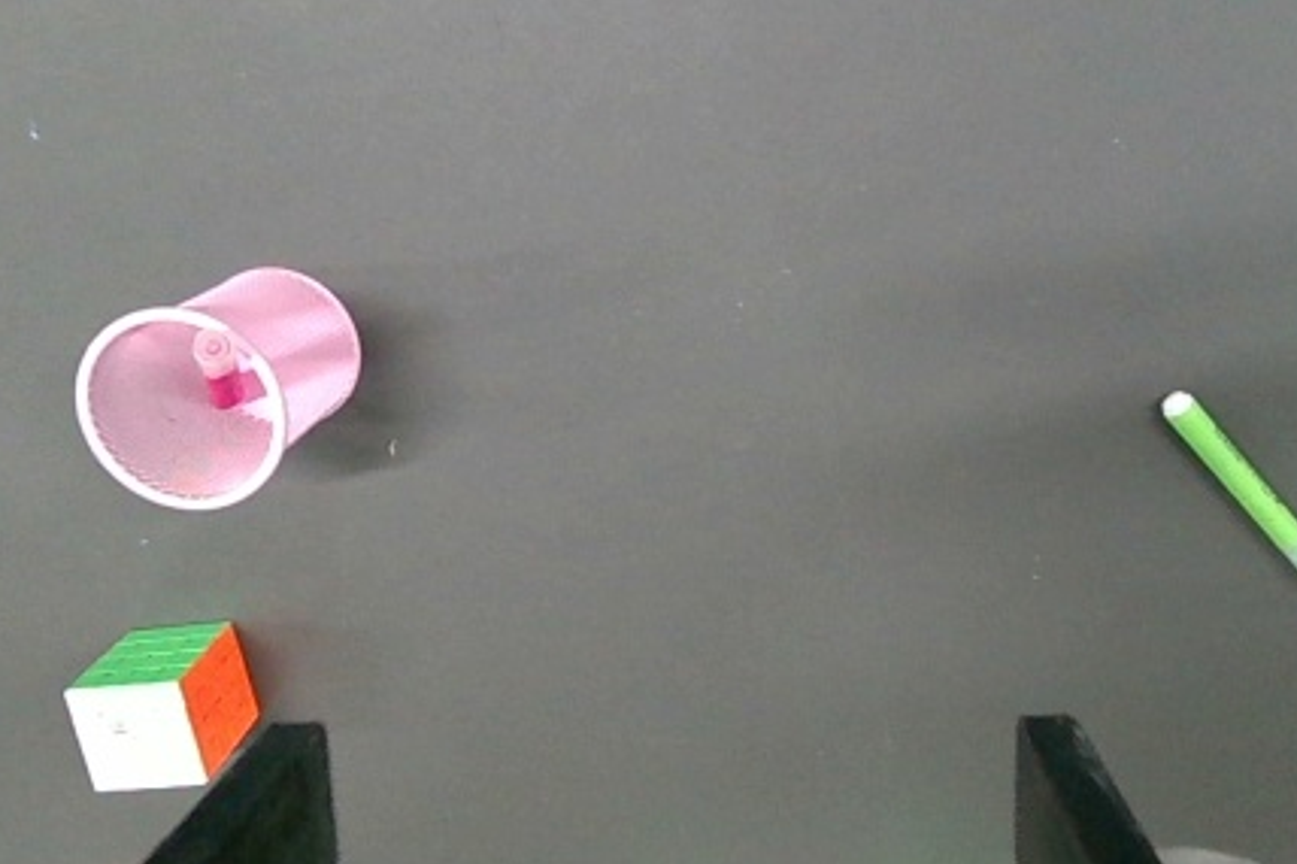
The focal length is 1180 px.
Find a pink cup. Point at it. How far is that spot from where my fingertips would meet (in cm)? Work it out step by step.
Where the fingertips would meet: pixel (677, 793), depth ~ 16.4 cm
Pink cup: pixel (186, 428), depth ~ 53.8 cm
Ahead = object depth - fingertip depth = 53.8 - 16.4 = 37.4 cm
Right of the fingertips ~ -25.0 cm
Down from the fingertips ~ -2.6 cm
Straight-line distance = sqrt(ahead**2 + right**2 + down**2) = sqrt(37.4**2 + (-25.0)**2 + (-2.6)**2) = 45.1 cm
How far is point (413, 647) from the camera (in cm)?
62.5
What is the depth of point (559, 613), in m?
0.61
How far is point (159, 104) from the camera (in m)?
0.55
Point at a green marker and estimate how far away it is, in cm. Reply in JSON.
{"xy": [1183, 410], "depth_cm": 55.4}
